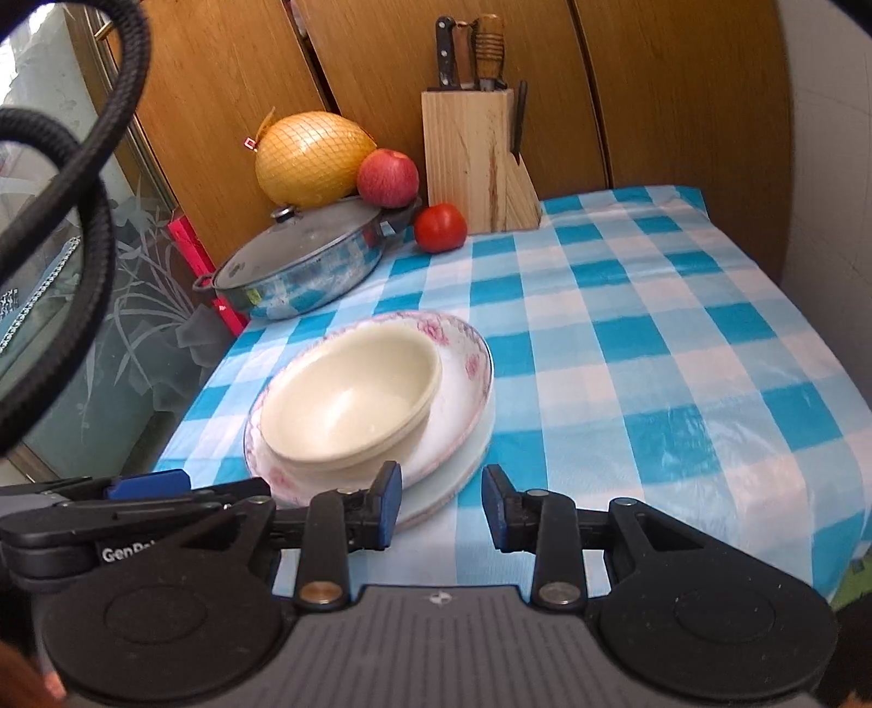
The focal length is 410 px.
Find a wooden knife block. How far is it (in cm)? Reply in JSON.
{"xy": [472, 158], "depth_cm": 47.3}
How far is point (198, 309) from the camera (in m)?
0.86
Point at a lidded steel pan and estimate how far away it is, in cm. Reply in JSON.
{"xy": [306, 262], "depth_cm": 43.2}
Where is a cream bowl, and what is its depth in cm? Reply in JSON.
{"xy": [349, 401], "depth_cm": 27.8}
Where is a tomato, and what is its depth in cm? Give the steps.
Pixel: (440, 227)
Endpoints: (413, 234), (466, 222)
Apparent size = √((466 − 413)² + (234 − 222)²) = 54 px
Physical size ≈ 7.2 cm
Distance from the camera = focal length × physical size ÷ apparent size = 410 × 7.2 ÷ 54 = 54.7 cm
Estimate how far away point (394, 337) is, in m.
0.27
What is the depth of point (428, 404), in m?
0.21
